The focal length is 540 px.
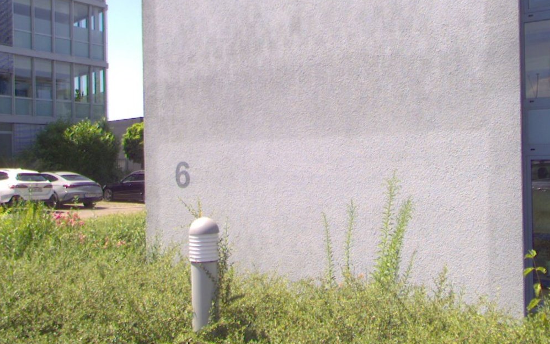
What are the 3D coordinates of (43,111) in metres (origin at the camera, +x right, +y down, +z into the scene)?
(-13.25, -3.31, 31.24)

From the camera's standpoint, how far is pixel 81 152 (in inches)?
1114

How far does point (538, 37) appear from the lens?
6.46 m

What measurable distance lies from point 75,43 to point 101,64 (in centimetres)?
201

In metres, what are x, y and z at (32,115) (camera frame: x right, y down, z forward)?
(-13.64, -3.07, 30.61)

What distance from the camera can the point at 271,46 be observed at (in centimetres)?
769

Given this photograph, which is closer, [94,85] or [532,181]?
[532,181]

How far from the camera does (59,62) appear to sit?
105 feet

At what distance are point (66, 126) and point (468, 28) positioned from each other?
25952 millimetres

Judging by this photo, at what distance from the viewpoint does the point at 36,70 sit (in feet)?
101

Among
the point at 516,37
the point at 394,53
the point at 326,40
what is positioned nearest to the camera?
the point at 516,37

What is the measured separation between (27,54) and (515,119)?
29.7m

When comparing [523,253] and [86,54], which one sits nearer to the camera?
[523,253]

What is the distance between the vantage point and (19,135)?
29891 millimetres

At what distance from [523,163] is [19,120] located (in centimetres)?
2916

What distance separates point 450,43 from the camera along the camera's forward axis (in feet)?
21.0

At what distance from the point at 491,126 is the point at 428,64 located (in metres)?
1.04

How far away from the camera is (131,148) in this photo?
37112mm

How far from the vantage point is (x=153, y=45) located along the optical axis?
28.9 ft

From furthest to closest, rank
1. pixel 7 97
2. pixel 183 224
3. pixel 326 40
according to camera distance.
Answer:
1. pixel 7 97
2. pixel 183 224
3. pixel 326 40

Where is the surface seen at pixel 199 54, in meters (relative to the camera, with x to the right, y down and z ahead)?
(-1.16, -1.74, 8.35)

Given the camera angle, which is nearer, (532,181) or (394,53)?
(532,181)

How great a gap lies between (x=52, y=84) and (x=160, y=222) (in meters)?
31.3
